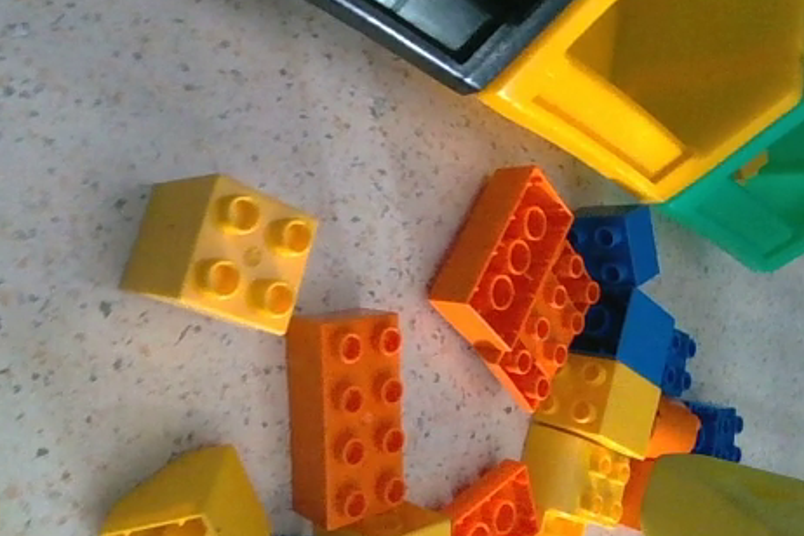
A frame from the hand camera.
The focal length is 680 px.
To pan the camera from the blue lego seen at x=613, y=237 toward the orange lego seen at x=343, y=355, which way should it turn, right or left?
Left.

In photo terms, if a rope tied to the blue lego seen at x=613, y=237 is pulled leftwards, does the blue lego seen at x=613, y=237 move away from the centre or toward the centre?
Toward the centre.

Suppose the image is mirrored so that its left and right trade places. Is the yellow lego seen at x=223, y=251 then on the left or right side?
Right.

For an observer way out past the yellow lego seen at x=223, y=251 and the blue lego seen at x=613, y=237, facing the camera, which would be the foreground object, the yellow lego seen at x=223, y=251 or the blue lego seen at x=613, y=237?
The blue lego.

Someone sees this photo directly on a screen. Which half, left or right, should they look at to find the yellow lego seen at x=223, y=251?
Left.

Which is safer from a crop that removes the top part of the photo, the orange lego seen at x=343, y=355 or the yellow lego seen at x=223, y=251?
The orange lego.

